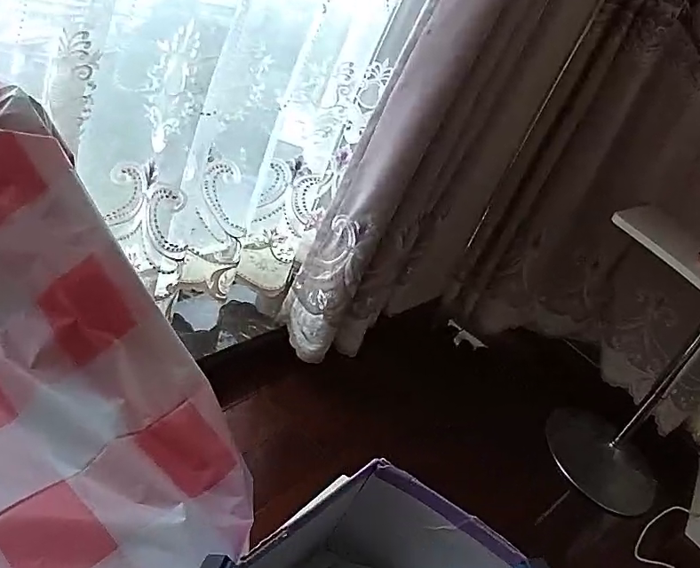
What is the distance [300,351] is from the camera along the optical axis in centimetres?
126.2

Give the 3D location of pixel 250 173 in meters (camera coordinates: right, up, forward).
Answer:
(-0.206, 0.237, 1.122)

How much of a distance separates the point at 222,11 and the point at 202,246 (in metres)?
0.521

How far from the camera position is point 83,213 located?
317mm

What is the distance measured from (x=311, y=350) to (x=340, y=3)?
76.1 centimetres

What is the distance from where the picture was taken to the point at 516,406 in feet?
5.203

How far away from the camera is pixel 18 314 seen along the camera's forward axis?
0.302 meters

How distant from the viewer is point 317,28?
0.949 meters

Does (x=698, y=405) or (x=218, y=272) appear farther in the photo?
(x=698, y=405)

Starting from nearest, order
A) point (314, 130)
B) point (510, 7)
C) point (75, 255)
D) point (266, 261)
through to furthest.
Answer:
1. point (75, 255)
2. point (510, 7)
3. point (314, 130)
4. point (266, 261)

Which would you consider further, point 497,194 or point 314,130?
point 497,194

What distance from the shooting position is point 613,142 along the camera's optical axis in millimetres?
1402

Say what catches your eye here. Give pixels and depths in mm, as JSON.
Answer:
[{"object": "purple-rimmed box", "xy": [454, 519], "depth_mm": 339}]

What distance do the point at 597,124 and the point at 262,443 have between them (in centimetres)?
120.6

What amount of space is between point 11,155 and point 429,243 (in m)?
1.185

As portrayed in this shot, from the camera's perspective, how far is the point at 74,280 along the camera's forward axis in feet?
1.001

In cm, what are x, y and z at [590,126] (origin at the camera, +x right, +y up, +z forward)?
(64.6, 47.0, 138.1)

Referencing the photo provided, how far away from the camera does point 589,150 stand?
1.409 meters
